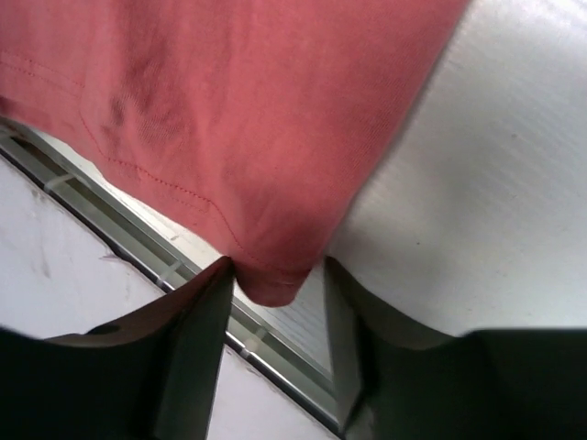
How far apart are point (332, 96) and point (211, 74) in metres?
0.043

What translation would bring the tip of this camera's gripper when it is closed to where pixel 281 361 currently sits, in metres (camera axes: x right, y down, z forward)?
(0.000, 0.056, 0.041)

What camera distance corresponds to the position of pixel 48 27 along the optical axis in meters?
0.152

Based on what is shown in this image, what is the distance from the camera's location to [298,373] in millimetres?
189

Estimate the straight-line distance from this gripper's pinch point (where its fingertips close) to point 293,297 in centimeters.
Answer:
1.5

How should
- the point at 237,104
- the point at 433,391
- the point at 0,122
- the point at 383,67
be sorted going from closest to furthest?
the point at 433,391
the point at 383,67
the point at 237,104
the point at 0,122

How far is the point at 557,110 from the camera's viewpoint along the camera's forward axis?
0.093 m

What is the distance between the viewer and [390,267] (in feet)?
0.446

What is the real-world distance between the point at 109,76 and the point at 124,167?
1.42 inches

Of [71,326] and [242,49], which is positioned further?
[71,326]

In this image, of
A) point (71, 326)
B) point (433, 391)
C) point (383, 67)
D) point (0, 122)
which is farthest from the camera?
point (71, 326)

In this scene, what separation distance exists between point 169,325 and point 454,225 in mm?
92

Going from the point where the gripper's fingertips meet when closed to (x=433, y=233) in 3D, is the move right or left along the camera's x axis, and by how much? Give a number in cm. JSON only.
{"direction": "right", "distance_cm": 5.4}

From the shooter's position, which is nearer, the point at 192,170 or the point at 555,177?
the point at 555,177

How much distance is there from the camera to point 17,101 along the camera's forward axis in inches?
6.89

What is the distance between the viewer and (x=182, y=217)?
0.502ft

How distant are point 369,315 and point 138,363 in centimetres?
5.2

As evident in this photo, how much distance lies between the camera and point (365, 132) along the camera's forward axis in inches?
4.29

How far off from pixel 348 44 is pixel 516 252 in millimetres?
82

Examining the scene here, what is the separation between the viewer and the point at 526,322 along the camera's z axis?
0.396 ft

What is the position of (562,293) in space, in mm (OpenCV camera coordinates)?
(85, 21, 112)

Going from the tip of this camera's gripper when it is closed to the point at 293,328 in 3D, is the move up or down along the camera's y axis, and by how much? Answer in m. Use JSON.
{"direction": "down", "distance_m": 0.034}

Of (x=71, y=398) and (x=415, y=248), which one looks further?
(x=415, y=248)

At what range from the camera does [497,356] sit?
0.032 m

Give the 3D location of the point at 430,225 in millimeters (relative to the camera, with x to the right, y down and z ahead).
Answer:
(47, 0, 122)

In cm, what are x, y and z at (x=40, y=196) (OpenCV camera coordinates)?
(-16.0, -1.8, 22.4)

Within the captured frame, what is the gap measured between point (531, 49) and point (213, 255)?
0.146 meters
